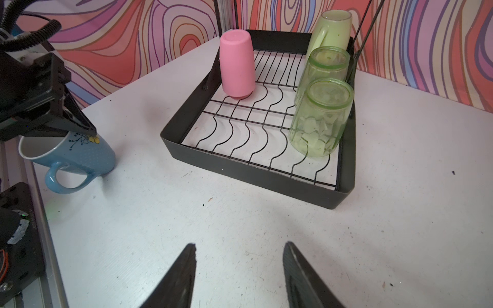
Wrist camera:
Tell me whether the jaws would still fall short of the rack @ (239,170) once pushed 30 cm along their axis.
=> nope
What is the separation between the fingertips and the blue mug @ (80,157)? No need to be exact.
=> 30 cm.
